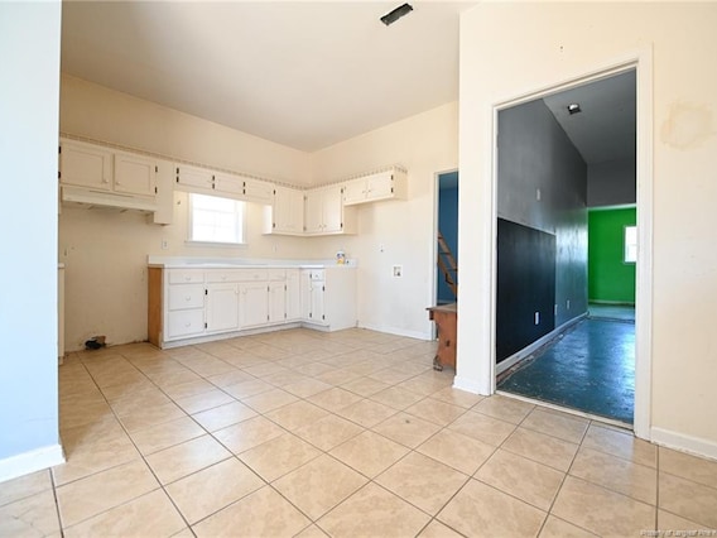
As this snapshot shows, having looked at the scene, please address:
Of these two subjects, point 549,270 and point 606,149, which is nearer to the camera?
point 549,270

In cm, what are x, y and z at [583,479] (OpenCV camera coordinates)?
(102, 95, 145)

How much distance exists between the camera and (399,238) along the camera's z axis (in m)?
4.64

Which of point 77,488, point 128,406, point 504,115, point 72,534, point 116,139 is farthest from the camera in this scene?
point 116,139

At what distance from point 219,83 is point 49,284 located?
116 inches

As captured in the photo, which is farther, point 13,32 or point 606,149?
point 606,149

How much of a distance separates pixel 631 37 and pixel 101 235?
198 inches

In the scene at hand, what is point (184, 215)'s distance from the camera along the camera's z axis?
450 cm

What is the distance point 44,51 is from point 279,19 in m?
1.72

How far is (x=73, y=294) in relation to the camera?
372 cm

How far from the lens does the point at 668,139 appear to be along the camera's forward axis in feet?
5.62

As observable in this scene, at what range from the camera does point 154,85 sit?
12.4 feet

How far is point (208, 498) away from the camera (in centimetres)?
139

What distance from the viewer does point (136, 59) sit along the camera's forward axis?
3325 millimetres

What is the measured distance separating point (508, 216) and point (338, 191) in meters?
2.64

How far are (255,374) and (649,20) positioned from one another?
362cm

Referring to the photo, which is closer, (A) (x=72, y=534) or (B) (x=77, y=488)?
(A) (x=72, y=534)

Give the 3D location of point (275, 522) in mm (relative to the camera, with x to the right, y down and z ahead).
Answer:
(-303, 942, 1244)

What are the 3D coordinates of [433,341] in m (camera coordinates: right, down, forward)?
(0.97, 0.93, 4.18)

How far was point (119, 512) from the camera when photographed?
1323 mm

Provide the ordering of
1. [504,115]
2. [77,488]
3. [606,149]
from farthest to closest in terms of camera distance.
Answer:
[606,149] > [504,115] > [77,488]

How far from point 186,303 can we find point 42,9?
2.87 m

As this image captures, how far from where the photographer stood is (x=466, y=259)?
255cm
